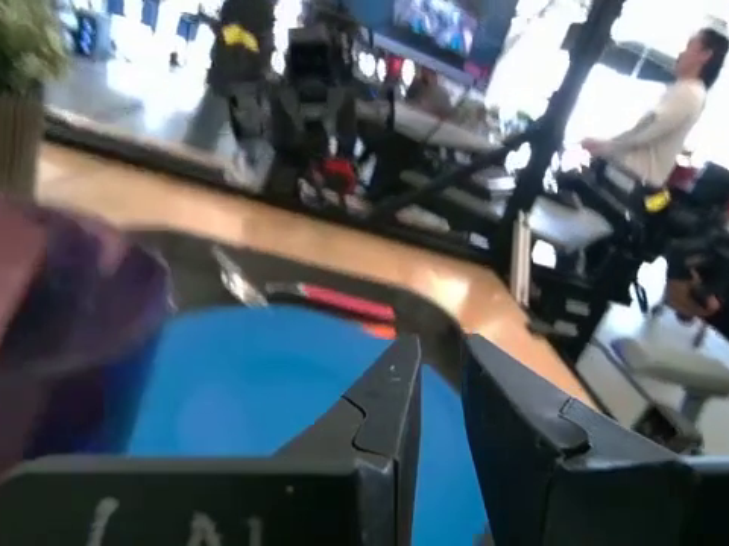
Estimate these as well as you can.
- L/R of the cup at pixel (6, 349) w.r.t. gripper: Left
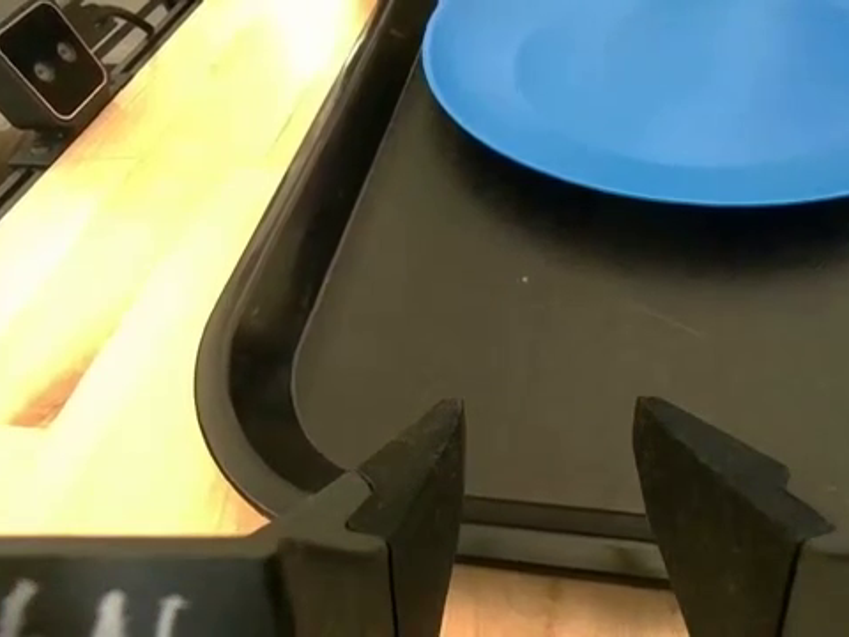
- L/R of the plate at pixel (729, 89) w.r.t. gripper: Right
